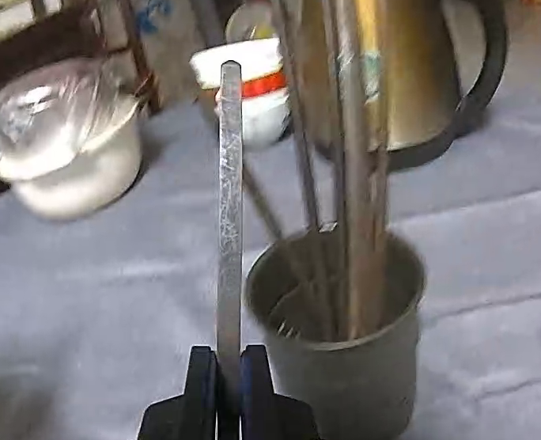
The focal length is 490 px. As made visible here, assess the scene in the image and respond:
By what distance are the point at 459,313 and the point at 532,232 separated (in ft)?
0.360

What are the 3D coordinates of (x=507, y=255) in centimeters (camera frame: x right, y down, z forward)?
(18.1, 2.6, 33.9)

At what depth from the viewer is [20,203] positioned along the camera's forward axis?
1.926 ft

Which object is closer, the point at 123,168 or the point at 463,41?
the point at 123,168

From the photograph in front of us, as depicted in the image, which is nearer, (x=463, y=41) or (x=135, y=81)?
(x=135, y=81)

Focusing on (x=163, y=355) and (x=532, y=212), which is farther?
(x=532, y=212)

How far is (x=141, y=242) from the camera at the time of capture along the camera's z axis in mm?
452

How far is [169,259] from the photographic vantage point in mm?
421

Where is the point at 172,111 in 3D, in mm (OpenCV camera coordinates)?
(-150, -169, 734)

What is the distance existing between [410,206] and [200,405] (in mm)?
347

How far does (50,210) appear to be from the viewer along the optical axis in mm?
510

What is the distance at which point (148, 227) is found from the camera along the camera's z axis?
471 mm

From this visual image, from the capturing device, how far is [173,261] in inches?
16.46

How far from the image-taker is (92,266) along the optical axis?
1.430 feet

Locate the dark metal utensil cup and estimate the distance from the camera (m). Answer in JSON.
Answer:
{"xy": [341, 347], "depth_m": 0.188}

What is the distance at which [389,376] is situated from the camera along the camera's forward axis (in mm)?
209

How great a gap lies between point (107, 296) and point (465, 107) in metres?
0.390

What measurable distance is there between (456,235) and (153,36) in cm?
195.7
